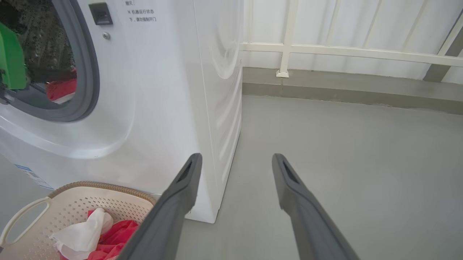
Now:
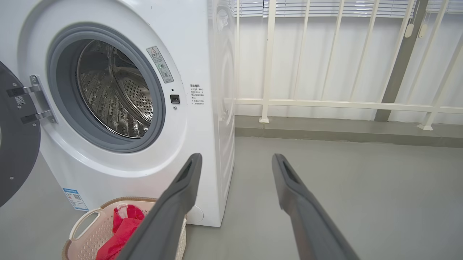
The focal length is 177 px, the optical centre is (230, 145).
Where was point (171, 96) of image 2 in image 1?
[92, 7]
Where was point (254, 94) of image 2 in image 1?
[272, 37]
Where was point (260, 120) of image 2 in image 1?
[278, 73]
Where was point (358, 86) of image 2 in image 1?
[415, 29]
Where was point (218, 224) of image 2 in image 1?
[212, 220]
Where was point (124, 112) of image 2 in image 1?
hidden
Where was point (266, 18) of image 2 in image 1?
out of view
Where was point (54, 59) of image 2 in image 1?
out of view
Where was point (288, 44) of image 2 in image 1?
out of view
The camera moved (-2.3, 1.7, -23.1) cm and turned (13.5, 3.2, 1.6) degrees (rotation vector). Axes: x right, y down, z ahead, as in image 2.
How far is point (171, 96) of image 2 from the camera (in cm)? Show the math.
Same point in image 1: (92, 7)
Lens distortion: too large to triangulate
Depth by eye ~ 44.6 cm
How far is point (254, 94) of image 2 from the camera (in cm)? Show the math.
Same point in image 1: (272, 37)
Lens distortion: small
With the camera's turn undone = (272, 37) rotated by (-13.5, -3.2, -1.6) degrees = (256, 88)
Parallax in y = 88 - 94 = -6 px, too small to triangulate
Depth by eye ~ 142.2 cm
